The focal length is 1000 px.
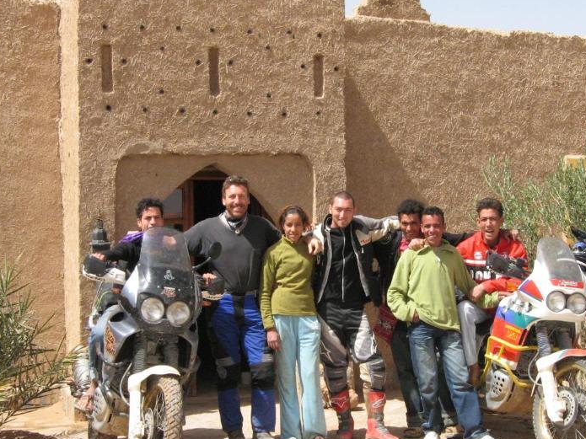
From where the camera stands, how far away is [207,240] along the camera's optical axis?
6.39 m

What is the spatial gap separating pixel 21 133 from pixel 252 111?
1.97m

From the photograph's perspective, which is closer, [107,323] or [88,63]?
[107,323]

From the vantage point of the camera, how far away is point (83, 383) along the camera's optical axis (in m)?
6.34

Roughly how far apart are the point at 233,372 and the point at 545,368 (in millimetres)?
1958

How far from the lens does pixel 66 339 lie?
8.49 metres

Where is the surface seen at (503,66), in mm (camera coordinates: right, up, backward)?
(2069, 1507, -9734)

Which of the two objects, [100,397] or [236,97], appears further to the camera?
[236,97]

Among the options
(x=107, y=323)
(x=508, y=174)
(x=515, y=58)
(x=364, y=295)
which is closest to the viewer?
(x=107, y=323)

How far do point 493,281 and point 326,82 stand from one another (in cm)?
275

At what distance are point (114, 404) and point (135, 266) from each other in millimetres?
812

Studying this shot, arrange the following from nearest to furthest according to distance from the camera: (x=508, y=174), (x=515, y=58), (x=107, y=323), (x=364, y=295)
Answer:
(x=107, y=323) < (x=364, y=295) < (x=508, y=174) < (x=515, y=58)

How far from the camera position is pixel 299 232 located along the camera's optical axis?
6.55 metres

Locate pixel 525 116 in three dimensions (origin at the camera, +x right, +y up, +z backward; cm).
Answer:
(230, 102, -980)

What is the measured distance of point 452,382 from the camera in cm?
657

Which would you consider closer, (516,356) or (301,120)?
(516,356)

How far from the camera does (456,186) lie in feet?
31.2

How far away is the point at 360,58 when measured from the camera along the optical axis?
9.18 meters

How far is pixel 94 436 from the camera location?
629 centimetres

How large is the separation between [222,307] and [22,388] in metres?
1.35

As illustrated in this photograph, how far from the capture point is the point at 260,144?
8.55 metres

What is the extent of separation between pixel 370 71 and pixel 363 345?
3436mm

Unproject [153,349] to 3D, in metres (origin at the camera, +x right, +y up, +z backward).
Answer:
(-0.78, -0.72, -5.57)
